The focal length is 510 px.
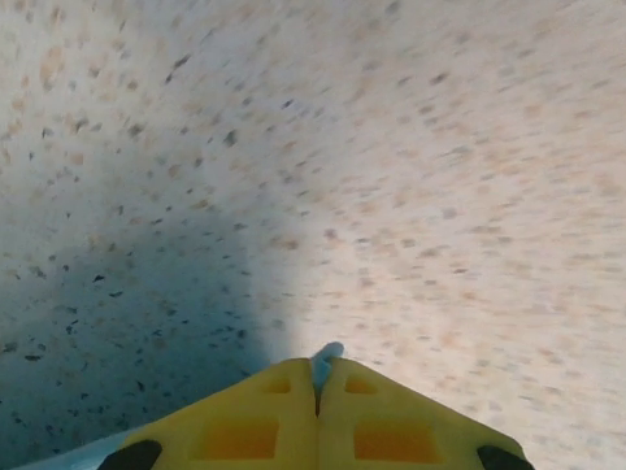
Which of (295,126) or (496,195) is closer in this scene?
(295,126)

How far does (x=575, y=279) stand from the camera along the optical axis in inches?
7.89

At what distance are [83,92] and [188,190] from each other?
40 mm

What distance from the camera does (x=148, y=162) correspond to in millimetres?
147

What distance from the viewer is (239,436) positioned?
7.3 centimetres

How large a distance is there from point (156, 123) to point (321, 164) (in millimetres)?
52

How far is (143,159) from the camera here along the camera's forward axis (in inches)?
5.74

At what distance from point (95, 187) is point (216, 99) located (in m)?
0.04

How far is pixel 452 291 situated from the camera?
0.18m

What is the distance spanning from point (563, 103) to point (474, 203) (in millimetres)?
53

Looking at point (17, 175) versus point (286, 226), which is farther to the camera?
point (286, 226)

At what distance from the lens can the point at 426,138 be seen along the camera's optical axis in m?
0.17

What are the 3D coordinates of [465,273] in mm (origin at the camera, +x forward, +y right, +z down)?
(184, 55, 14)

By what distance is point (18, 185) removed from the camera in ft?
0.45

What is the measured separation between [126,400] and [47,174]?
7.0 centimetres

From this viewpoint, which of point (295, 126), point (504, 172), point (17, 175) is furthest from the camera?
point (504, 172)

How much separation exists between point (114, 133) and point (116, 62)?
0.78 inches

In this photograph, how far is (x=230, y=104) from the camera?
5.95 inches

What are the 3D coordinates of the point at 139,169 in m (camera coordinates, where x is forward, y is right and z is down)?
(0.146, -0.050, -0.019)

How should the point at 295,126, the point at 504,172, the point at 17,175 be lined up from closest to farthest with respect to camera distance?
the point at 17,175, the point at 295,126, the point at 504,172

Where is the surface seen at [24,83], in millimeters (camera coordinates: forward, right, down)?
(134, -79, -41)

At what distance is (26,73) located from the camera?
13.4 centimetres
